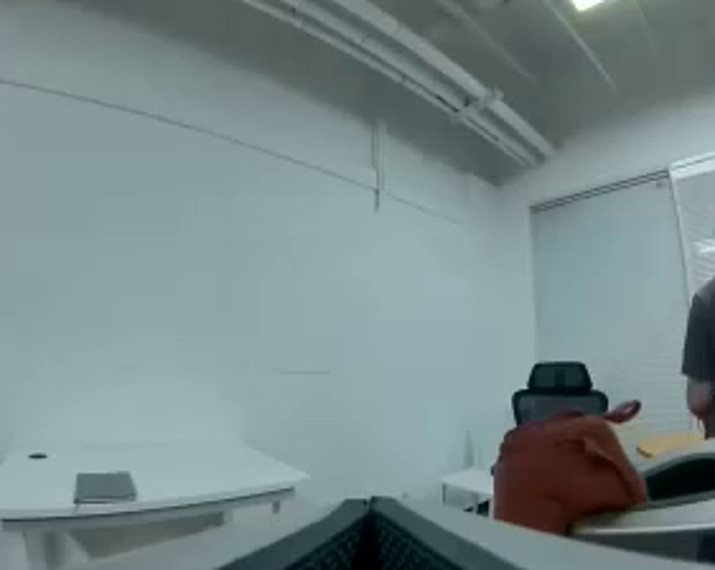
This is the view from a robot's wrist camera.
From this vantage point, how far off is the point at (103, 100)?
approx. 149.2cm
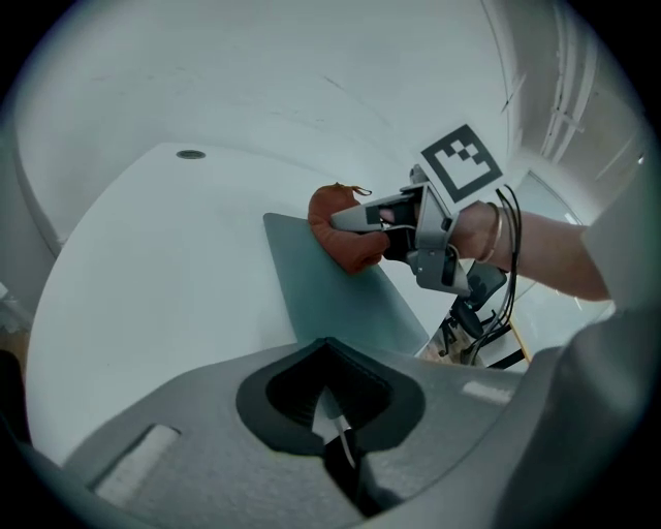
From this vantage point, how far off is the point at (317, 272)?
approx. 17.1cm
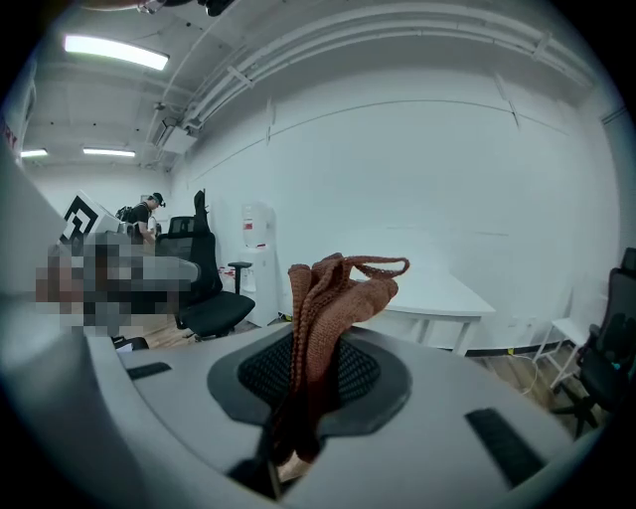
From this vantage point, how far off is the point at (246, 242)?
approx. 149.7cm
